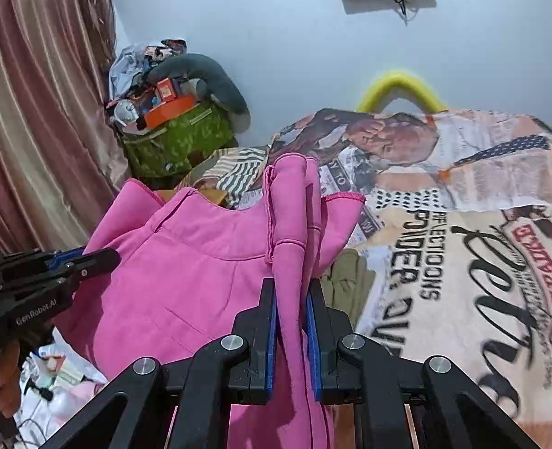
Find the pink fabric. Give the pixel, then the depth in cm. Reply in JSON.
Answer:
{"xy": [186, 282], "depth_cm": 17.1}

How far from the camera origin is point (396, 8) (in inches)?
33.85

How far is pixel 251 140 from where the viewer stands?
1702mm

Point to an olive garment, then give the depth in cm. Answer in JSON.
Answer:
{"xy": [348, 282], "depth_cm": 33.3}

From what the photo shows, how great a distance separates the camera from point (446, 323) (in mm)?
228

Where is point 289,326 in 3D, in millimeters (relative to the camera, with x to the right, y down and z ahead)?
(5, 37, 99)

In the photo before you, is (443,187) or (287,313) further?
(443,187)

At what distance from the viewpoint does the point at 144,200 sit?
0.813ft

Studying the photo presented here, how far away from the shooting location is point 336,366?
2.73 inches

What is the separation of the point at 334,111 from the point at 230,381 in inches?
27.16

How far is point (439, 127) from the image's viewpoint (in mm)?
491

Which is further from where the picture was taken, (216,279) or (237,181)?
(237,181)

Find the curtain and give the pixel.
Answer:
[22, 109]

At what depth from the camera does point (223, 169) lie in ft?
3.09

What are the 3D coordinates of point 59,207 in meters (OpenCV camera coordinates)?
(-1.223, -0.090, 1.246)

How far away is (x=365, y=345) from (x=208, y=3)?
172.4cm

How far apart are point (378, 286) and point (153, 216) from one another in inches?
10.57

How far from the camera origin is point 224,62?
1406mm

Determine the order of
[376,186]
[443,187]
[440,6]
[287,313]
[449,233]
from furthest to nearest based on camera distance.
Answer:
[440,6] → [376,186] → [443,187] → [449,233] → [287,313]

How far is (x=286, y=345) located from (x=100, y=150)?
1844 millimetres

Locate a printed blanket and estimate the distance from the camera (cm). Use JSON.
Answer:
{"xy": [501, 259], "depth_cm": 25.2}
